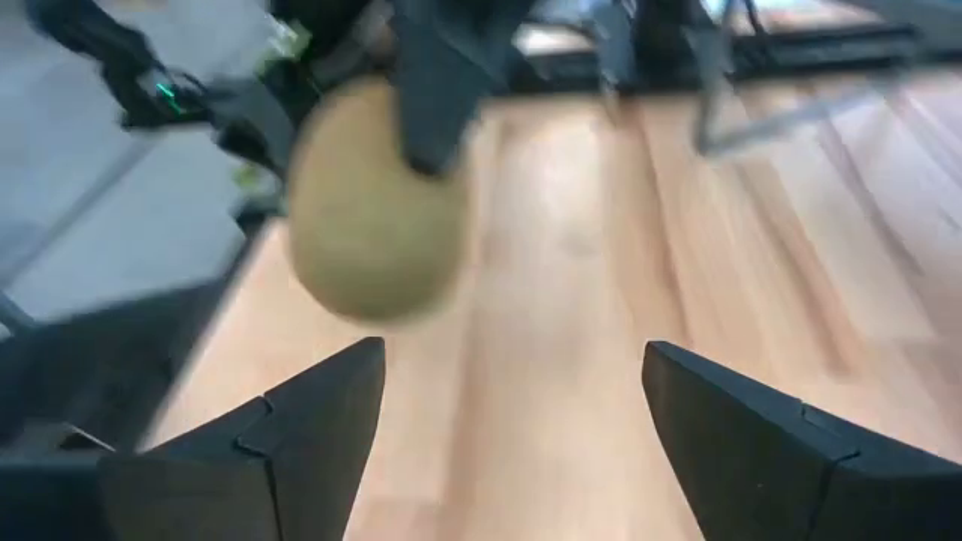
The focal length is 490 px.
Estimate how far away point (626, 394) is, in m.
0.28
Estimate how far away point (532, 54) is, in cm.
53.6
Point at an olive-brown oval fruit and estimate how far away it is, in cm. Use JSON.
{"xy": [379, 215], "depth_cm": 13.2}
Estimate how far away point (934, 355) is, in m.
0.27
